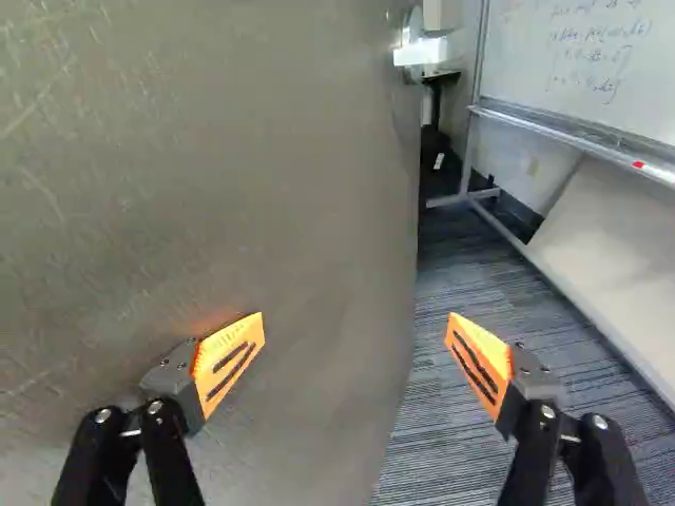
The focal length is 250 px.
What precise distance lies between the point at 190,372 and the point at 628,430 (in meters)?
1.243

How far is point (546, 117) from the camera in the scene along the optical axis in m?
0.979

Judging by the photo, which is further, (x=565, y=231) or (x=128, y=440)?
(x=565, y=231)

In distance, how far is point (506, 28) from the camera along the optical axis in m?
1.085

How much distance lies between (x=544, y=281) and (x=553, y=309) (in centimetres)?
17.5

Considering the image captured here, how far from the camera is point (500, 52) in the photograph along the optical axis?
1.156 m

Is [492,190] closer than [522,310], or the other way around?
[522,310]

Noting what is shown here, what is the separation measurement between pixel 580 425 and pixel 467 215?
1876mm

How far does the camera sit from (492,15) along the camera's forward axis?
1.154 metres

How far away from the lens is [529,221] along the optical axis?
1.567 meters

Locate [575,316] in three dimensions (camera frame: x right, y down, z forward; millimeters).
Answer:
(991, 229, 1068)

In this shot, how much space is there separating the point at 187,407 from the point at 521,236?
5.954 ft

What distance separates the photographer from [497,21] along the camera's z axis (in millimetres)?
1135

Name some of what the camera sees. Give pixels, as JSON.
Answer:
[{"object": "ajar door", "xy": [211, 190]}]

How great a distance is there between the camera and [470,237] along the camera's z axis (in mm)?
1578

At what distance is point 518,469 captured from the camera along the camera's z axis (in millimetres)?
81

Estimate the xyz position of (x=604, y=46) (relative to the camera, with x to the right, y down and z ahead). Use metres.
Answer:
(0.783, -0.658, 0.710)

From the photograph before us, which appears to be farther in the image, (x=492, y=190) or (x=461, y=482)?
(x=492, y=190)
